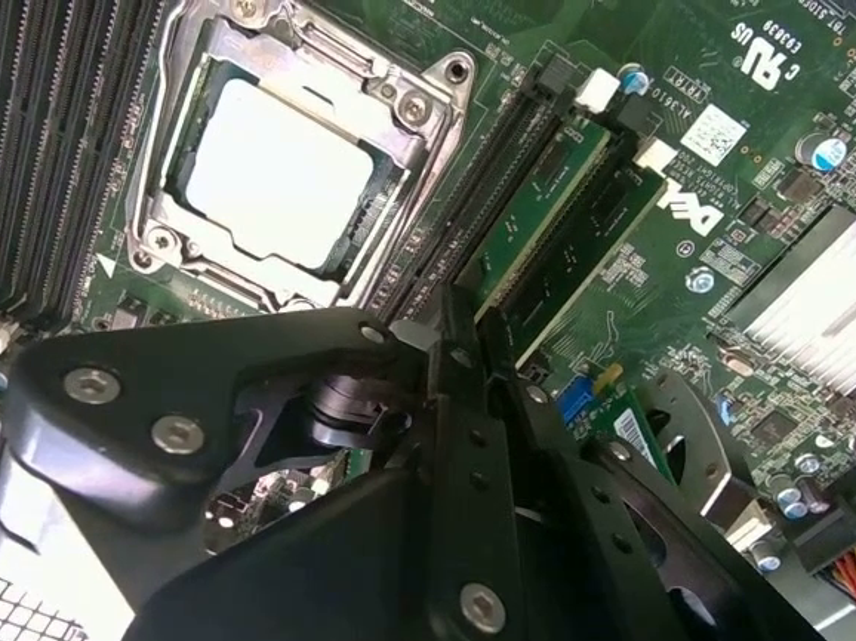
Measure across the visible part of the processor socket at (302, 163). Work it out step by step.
Real span ≈ 7.7 cm
Edges: (150, 120), (425, 199)
Span in the image = √((425 - 150)² + (199 - 120)²) = 286 px
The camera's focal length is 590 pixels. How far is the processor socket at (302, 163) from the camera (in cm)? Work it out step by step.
Depth = focal length × real span / span in the image = 590 × 7.7 / 286 = 15.9 cm
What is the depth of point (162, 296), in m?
0.188
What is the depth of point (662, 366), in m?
0.192
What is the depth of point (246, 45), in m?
0.144
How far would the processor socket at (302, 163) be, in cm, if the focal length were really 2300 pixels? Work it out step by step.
Depth = focal length × real span / span in the image = 2300 × 7.7 / 286 = 61.9 cm
